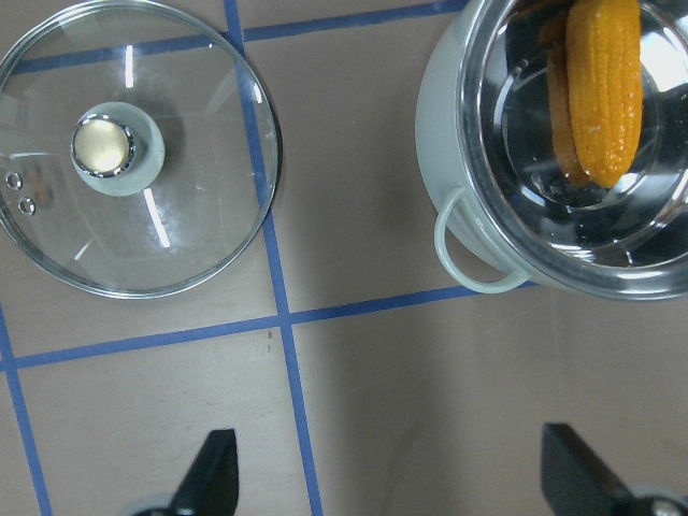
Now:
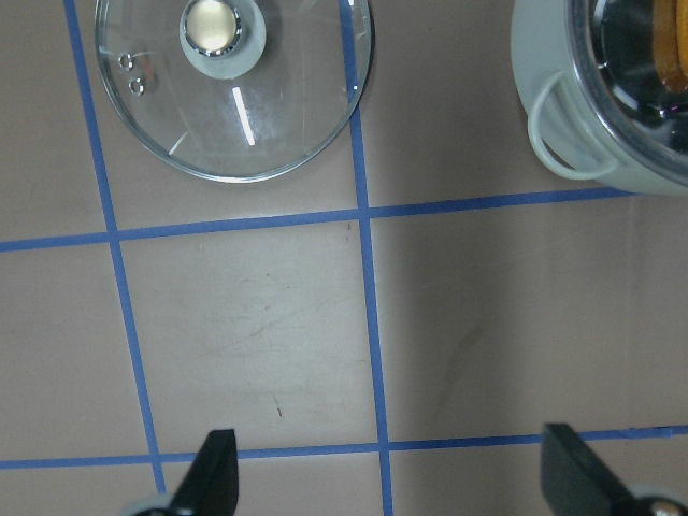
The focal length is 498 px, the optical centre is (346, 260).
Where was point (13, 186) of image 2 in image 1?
out of view
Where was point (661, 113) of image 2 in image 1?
[567, 208]
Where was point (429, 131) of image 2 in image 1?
[345, 232]
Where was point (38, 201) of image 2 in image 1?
out of view
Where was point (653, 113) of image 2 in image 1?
[559, 209]
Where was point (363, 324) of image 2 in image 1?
[294, 435]
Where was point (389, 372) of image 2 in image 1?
[326, 484]
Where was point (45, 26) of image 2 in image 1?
out of view
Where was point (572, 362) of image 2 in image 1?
[513, 455]
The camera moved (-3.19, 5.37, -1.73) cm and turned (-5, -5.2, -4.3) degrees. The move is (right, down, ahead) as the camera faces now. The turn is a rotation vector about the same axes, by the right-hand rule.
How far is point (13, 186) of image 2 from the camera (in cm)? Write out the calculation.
In image 1: out of view, so can't triangulate
Depth ≈ 46.9 cm
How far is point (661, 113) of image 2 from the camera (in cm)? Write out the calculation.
In image 1: (567, 208)
Lens distortion: small
Corrected for the turn = (567, 208) rotated by (5, 5.2, 4.3) degrees = (632, 180)
Disparity in y = 180 − 113 = 67 px
Pixels from centre = 180 − 260 = -80 px
Depth = (focal length × move down − pixels from centre × move ahead) / disparity = (498 × 5.37 − (-80) × (-1.73)) / 67 = (2674.26 − 138.4) / 67 = 2535.86 / 67 = 37.8 cm
